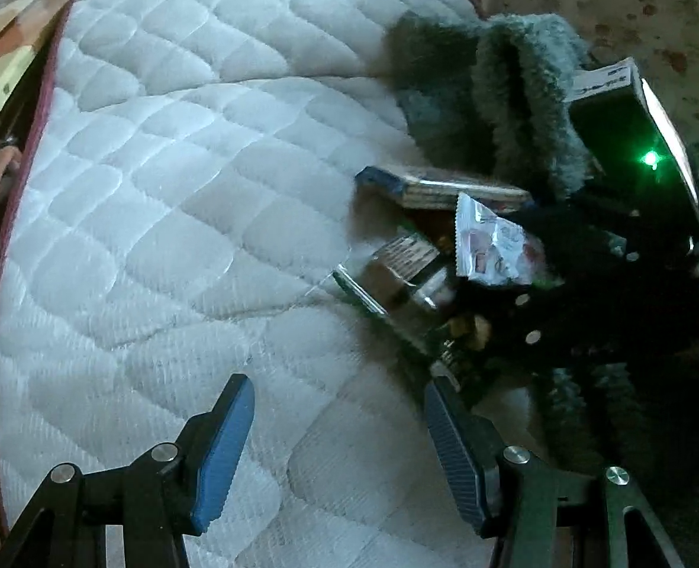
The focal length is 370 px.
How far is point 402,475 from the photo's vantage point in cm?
16.8

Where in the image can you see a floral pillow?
(639, 6)

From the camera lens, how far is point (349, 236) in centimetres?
23.4

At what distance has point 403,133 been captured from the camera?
1.073ft

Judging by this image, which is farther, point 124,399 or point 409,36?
point 409,36

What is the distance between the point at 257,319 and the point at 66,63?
1.114 ft

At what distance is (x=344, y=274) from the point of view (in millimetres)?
217

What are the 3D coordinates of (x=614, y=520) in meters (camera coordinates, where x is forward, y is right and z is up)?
(0.048, 0.056, -0.048)

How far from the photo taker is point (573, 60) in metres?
0.223

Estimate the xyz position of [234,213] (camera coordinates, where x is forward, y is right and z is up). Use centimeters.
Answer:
(22.1, -7.2, 4.5)

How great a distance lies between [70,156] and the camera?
0.222 m

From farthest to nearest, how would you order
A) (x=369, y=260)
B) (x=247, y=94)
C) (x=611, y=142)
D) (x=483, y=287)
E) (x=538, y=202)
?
(x=247, y=94) → (x=538, y=202) → (x=369, y=260) → (x=483, y=287) → (x=611, y=142)

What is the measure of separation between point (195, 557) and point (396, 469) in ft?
0.367

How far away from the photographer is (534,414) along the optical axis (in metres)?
0.208

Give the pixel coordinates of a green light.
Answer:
[651,160]

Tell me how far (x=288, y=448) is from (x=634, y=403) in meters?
0.217

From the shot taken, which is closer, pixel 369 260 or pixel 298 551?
pixel 298 551

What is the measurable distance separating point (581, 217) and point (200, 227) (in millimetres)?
234

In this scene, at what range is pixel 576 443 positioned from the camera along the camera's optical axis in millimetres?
188
